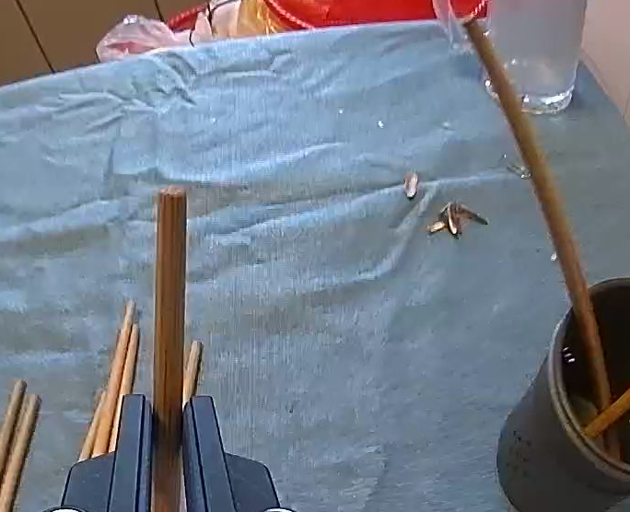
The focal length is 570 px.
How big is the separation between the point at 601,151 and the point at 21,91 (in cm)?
53.5

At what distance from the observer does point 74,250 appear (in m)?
0.364

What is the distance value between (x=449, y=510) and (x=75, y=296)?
10.22 inches

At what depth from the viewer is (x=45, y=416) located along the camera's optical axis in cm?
28.8

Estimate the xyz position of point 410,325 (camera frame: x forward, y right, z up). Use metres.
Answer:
(0.318, 0.055, -0.039)

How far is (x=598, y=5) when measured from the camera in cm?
57.6

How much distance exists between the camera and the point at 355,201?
1.232 feet

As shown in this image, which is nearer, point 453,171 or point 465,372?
point 465,372

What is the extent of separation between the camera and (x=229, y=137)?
42.3cm

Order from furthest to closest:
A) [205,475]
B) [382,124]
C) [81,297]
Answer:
1. [382,124]
2. [81,297]
3. [205,475]

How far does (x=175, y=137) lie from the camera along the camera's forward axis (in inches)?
16.87

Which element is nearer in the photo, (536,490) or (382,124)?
(536,490)

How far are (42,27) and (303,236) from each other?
54.71 inches

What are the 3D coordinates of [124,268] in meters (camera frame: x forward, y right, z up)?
(0.352, -0.123, -0.008)

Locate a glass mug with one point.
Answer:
(542,16)

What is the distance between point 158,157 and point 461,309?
0.248 metres

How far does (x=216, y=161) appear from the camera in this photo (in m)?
0.407

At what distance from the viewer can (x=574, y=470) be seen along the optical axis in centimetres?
19.0

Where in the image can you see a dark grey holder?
[615,421]
